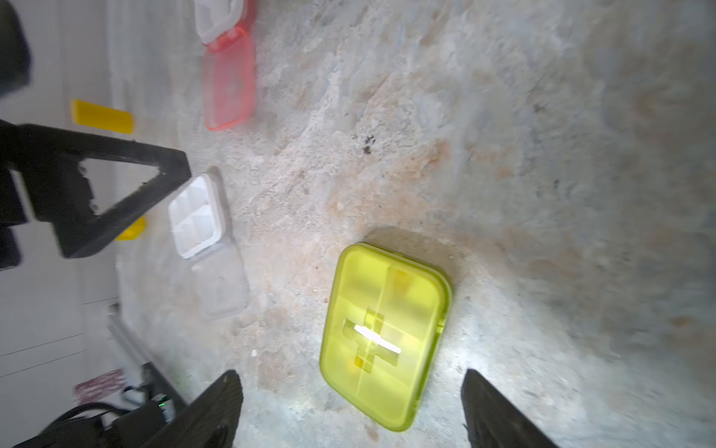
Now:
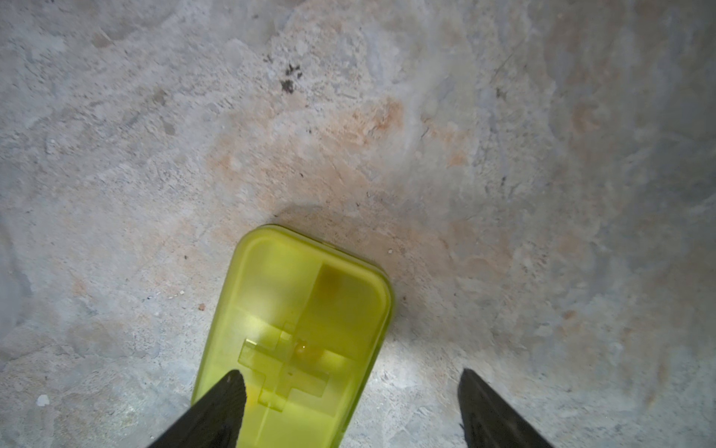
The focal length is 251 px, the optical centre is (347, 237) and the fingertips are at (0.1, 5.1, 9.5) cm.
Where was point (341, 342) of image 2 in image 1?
[410, 327]
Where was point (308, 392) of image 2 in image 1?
[386, 360]
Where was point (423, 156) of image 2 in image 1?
[470, 177]
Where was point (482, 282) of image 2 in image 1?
[549, 282]
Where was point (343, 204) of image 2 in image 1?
[410, 223]
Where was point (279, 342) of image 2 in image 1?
[368, 324]
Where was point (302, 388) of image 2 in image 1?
[382, 356]
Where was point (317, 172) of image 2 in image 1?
[390, 202]
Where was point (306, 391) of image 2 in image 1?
[384, 359]
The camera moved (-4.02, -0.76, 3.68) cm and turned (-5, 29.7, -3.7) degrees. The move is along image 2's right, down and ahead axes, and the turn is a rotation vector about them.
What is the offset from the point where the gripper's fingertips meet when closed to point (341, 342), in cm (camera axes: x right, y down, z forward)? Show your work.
Same point in image 1: (410, 327)
Lens distortion: small
Corrected for the turn = (410, 327) rotated by (5, -29.7, 3.7) degrees = (272, 303)
Parallax in x = 272 - 341 = -69 px
Pixels from centre = 272 - 347 = -75 px
Depth = (focal length × move right - pixels from centre × move ahead) / parallax = (251 × (-4.02) - (-75) × 3.68) / (-69) = (-1009.02 - (-276)) / (-69) = -733.02 / (-69) = 10.6 cm
Right of the camera ≈ -0.2 cm
Down from the camera ≈ 4.1 cm
Offset = (right, down, depth) - fingertips = (-0.2, 4.1, 10.6) - (0.1, 5.1, 9.5) = (-0.3, -1.0, 1.1) cm
Would closing now pinch that exact spot? maybe
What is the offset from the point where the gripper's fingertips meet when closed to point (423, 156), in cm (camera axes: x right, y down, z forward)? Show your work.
Same point in image 1: (470, 177)
Lens distortion: small
Corrected for the turn = (470, 177) rotated by (5, -29.7, 3.7) degrees = (336, 164)
Parallax in x = 336 - 423 = -87 px
Pixels from centre = 336 - 347 = -11 px
Depth = (focal length × move right - pixels from centre × move ahead) / parallax = (251 × (-4.02) - (-11) × 3.68) / (-87) = (-1009.02 - (-40.48)) / (-87) = -968.54 / (-87) = 11.1 cm
Right of the camera ≈ 3.4 cm
Down from the camera ≈ -3.3 cm
Offset = (right, down, depth) - fingertips = (3.4, -3.3, 11.1) - (0.1, 5.1, 9.5) = (3.3, -8.4, 1.6) cm
Would closing now pinch that exact spot? no
